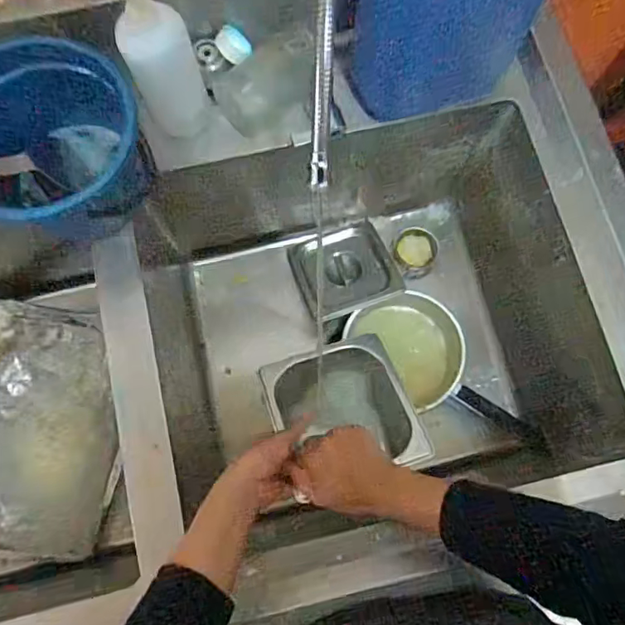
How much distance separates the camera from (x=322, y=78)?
0.372m

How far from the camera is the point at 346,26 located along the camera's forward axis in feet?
1.881

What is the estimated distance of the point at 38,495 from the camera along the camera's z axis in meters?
0.801

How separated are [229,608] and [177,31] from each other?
0.544 meters

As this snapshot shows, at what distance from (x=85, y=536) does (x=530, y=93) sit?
88.2 centimetres

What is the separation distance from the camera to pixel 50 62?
21.23 inches

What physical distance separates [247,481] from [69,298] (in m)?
0.525

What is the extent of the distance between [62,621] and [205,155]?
25.65 inches

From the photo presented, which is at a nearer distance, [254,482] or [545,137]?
[254,482]

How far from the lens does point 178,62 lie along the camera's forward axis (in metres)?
0.545

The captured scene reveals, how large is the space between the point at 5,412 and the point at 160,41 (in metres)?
0.629

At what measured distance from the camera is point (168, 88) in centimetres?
56.1

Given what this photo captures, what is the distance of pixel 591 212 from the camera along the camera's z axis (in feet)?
1.918

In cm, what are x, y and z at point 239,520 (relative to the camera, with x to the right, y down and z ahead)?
(-6.9, 19.4, 47.7)

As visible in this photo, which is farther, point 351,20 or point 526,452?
point 526,452

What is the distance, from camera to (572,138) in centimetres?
60.0

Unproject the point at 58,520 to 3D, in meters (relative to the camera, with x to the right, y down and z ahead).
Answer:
(-0.392, 0.321, 0.788)

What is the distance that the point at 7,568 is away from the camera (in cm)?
75.3

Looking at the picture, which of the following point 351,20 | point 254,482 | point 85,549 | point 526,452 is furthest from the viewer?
point 85,549

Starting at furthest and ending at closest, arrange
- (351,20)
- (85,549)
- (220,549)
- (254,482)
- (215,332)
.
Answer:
(215,332)
(85,549)
(351,20)
(254,482)
(220,549)

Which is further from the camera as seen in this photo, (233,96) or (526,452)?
(526,452)

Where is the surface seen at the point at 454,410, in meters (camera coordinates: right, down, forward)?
(0.222, 0.153, 0.796)

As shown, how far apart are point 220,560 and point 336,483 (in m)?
0.131
